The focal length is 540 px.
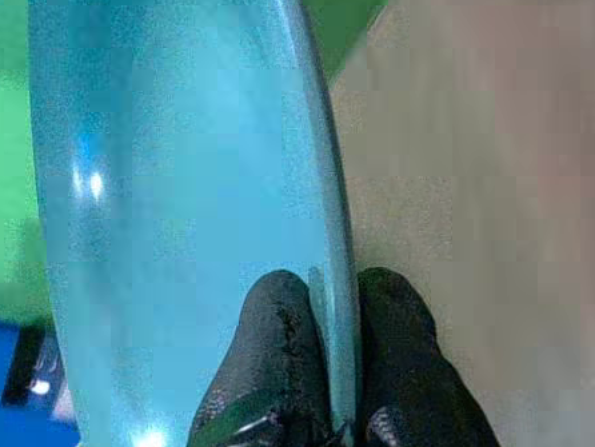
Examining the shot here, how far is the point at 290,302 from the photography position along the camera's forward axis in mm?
81

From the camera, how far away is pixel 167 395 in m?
0.174

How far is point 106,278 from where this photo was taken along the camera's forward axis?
20.3cm

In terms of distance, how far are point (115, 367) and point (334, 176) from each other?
16.2 centimetres

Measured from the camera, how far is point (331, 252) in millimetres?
65

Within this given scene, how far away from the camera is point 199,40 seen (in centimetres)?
12.7

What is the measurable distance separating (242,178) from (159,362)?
0.085 metres

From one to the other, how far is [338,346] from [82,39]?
0.155 meters

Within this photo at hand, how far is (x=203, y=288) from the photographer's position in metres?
0.150

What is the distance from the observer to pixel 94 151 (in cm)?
20.1

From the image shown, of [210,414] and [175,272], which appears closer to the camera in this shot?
[210,414]

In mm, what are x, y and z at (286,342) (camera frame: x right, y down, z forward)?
(-2, 16, 73)

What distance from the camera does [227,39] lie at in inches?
4.57

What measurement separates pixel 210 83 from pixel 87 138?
0.094m

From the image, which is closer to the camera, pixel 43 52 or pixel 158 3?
pixel 158 3

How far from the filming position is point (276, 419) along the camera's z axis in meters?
0.062

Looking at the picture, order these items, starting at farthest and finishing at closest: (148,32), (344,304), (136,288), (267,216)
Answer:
(136,288) > (148,32) > (267,216) > (344,304)

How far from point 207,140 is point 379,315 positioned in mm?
75

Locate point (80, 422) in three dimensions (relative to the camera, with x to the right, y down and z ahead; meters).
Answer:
(-0.082, 0.076, 0.201)

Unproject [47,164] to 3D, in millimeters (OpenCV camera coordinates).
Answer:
(-100, -23, 214)

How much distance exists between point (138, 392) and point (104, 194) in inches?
2.91

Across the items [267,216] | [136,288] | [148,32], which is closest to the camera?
[267,216]

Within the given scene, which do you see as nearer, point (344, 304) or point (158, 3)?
point (344, 304)
